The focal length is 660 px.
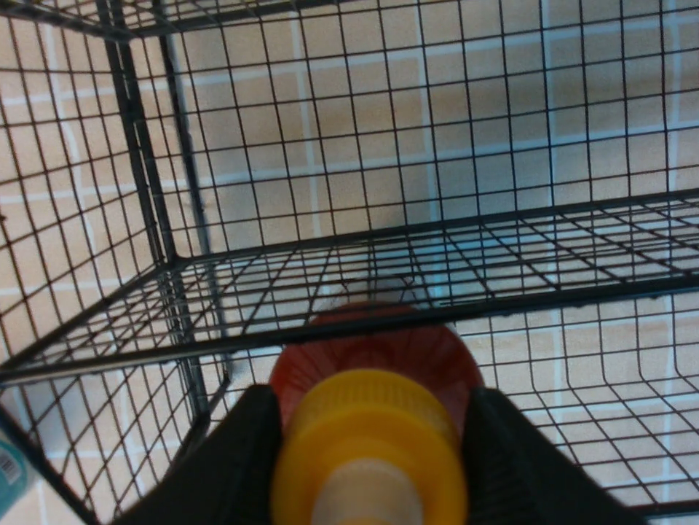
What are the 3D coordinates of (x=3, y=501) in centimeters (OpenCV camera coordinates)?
(-14.1, 9.7, 27.0)

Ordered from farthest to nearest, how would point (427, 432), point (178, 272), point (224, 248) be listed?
1. point (224, 248)
2. point (178, 272)
3. point (427, 432)

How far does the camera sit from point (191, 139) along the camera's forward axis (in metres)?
0.26

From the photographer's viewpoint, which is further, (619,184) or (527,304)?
(619,184)

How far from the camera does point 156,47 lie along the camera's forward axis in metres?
0.26

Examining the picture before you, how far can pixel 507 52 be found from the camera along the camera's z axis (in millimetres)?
252

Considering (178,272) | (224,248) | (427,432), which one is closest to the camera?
(427,432)

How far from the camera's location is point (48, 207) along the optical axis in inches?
10.72

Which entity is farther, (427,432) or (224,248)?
(224,248)

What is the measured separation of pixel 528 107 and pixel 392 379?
18.0 centimetres

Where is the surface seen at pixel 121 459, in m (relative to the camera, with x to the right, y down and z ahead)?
(-0.102, 0.088, 0.298)

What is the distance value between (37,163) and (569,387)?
24.0 centimetres

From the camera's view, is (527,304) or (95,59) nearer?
(527,304)

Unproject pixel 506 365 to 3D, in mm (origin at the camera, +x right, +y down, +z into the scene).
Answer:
(67, 44, 281)

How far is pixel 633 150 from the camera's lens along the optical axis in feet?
0.85

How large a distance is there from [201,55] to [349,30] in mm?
57

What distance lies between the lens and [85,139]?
0.818 feet

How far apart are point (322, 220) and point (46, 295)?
0.12 metres

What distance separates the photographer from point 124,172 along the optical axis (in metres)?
0.27

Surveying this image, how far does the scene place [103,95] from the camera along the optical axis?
261 millimetres

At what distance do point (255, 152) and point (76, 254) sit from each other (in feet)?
0.28

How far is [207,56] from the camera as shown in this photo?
25.4 cm

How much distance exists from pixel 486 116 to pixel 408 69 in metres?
0.04
